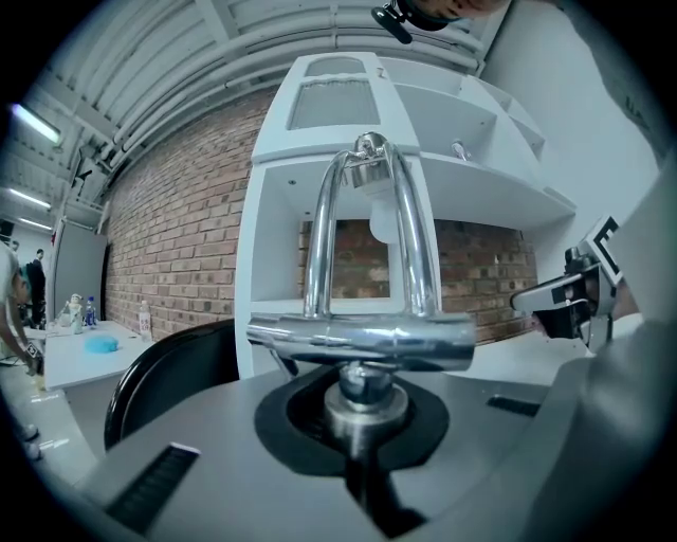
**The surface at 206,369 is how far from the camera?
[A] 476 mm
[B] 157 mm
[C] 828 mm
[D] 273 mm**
B

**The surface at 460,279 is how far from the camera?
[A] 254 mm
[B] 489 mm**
B

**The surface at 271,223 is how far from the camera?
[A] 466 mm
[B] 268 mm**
B

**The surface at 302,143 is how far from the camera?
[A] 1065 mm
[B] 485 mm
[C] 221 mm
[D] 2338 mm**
C

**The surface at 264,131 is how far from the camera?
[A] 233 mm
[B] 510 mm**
A

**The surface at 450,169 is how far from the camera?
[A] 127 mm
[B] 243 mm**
B

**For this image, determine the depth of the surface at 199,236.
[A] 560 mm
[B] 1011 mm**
A

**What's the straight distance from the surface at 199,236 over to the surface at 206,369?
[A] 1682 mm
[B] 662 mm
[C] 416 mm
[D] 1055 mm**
B

